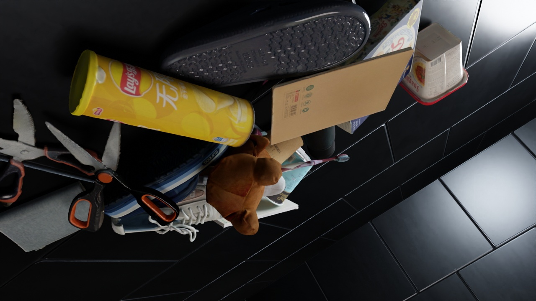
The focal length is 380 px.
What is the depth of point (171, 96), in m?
0.434
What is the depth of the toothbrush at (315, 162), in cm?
81.5
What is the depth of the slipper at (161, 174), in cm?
61.4
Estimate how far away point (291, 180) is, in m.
0.815
